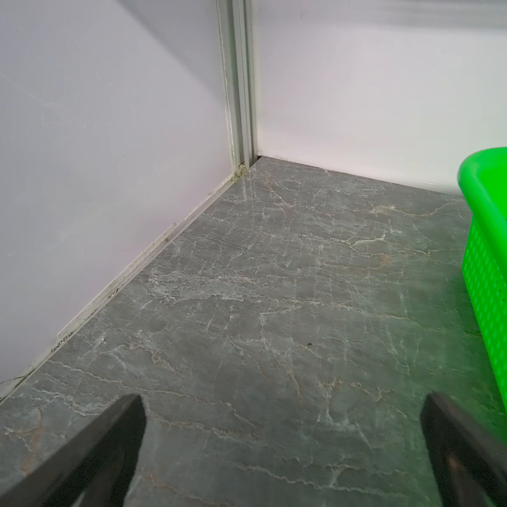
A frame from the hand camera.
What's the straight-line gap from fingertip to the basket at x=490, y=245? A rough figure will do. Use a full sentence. The distance separating the basket at x=490, y=245 from the fingertips is 15 centimeters.
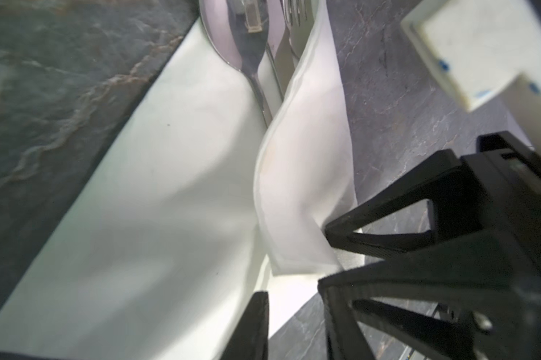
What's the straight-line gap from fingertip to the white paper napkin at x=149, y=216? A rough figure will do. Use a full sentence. The distance separating the white paper napkin at x=149, y=216 from the fingertips is 7 centimeters.
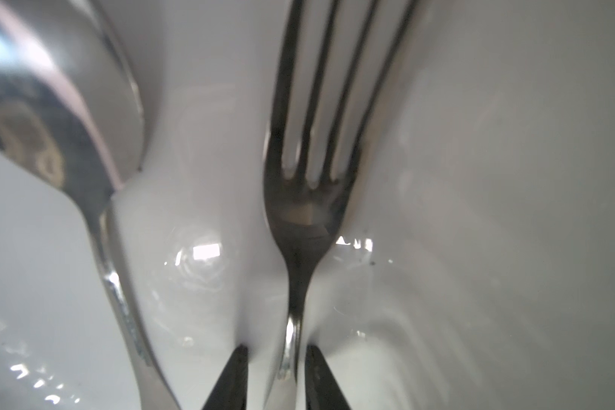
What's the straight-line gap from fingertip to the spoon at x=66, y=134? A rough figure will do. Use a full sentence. The distance separating the spoon at x=66, y=134 from the fingertips is 9 centimeters.
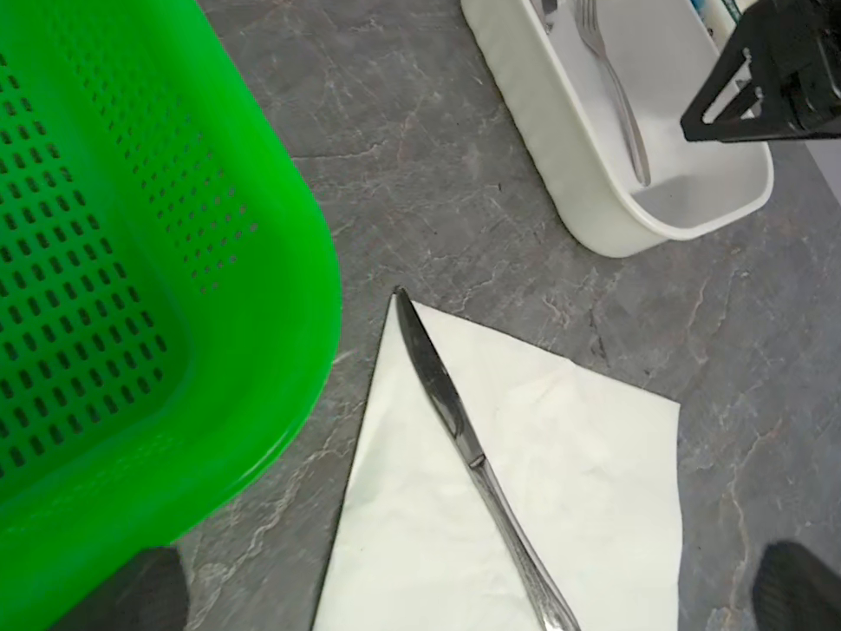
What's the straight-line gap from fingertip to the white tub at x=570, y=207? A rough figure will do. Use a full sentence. The distance separating the white tub at x=570, y=207 from the fingertips is 29 centimeters.
